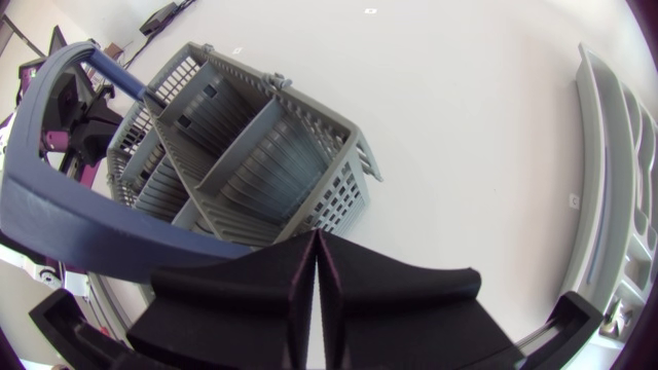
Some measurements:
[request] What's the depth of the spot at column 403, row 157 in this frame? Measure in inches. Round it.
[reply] 8in
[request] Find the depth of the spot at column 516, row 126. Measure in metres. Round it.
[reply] 0.18m
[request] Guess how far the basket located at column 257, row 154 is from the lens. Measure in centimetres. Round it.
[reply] 15cm
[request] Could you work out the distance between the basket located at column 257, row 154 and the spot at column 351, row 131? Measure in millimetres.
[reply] 72mm
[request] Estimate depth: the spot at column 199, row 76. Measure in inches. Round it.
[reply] 8in
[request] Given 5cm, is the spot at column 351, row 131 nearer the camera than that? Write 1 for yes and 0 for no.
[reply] 0
